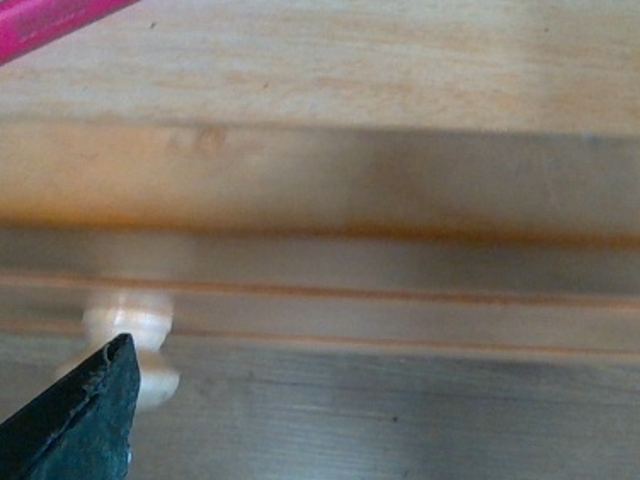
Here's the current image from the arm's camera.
### Operator question: how far should I jog the arm left/right and up/down to center on the pink marker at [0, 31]? Tell me briefly.
Roughly 111 mm left and 14 mm up.

### Along the approach axis, how far is the pink marker ahead of the jaws? Tell me briefly.
The pink marker: 119 mm.

